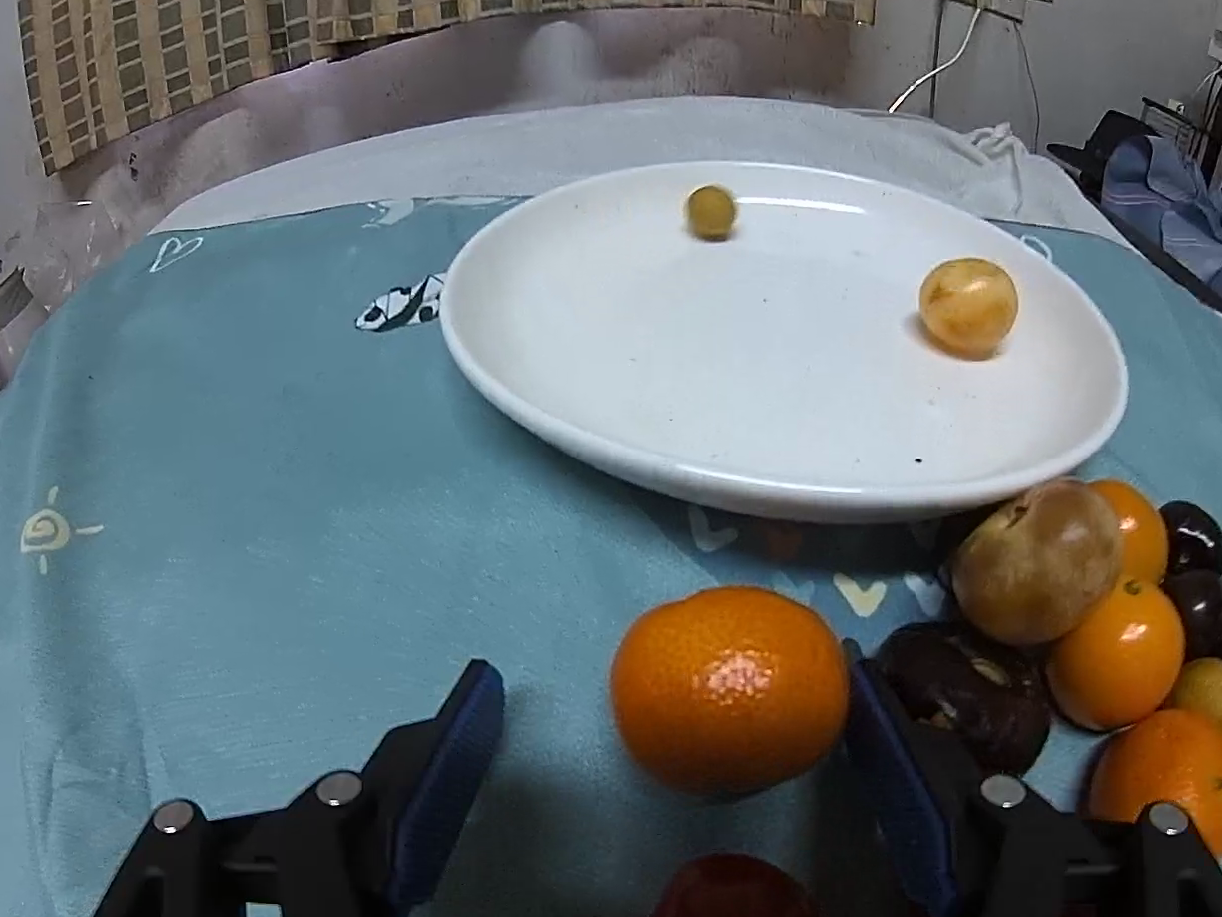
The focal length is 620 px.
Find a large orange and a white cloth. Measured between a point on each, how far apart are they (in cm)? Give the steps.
Large orange: pixel (729, 690), depth ≈ 9.9 cm
White cloth: pixel (568, 146), depth ≈ 41.4 cm
Gap across the image ≈ 32.4 cm
Depth gap = 41.4 - 9.9 = 31.5 cm
Straight-line distance = √(gap across the image² + depth gap²) = √(32.4² + 31.5²) = 45.2 cm
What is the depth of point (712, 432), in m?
0.185
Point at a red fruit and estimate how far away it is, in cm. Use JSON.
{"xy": [734, 915], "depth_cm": 9.0}
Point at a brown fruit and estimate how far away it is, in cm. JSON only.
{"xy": [1035, 562], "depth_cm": 10.6}
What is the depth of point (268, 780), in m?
0.114
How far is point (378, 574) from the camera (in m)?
0.154
